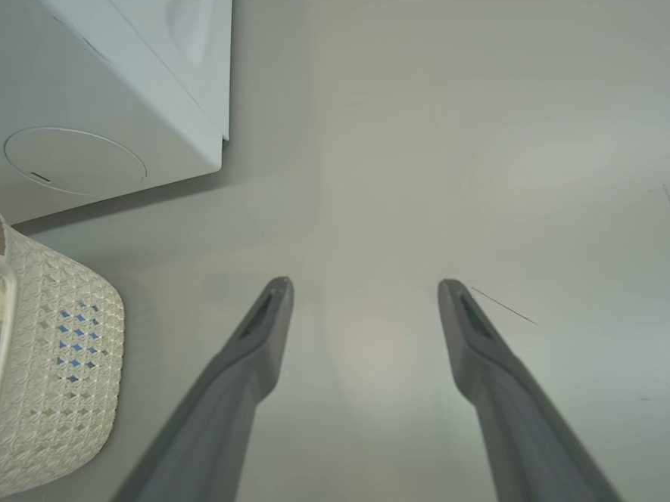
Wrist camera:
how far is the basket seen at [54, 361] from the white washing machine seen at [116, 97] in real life 206 millimetres
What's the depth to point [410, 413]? 279 millimetres, roughly.
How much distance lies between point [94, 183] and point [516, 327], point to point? About 412 millimetres apart.
